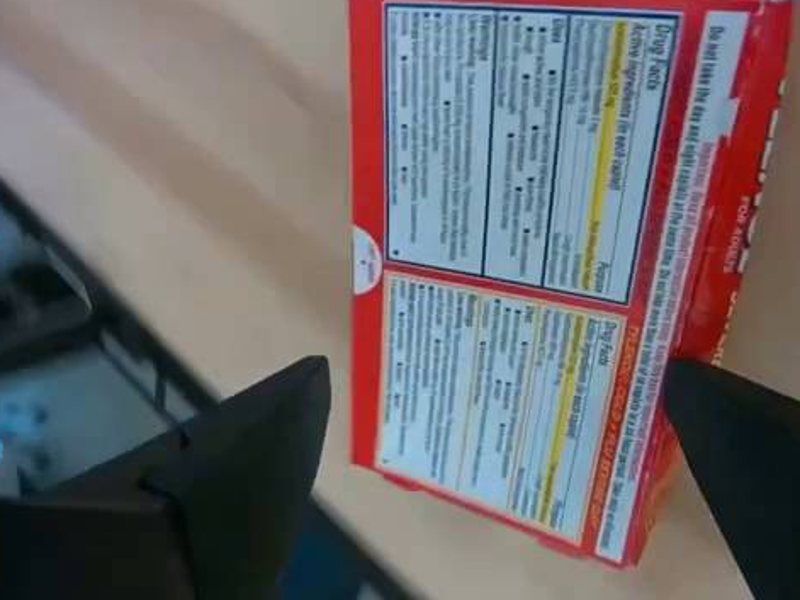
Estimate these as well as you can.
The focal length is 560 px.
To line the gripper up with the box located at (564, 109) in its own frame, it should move 0.008 meters right and 0.052 meters up.
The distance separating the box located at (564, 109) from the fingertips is 0.054 meters.
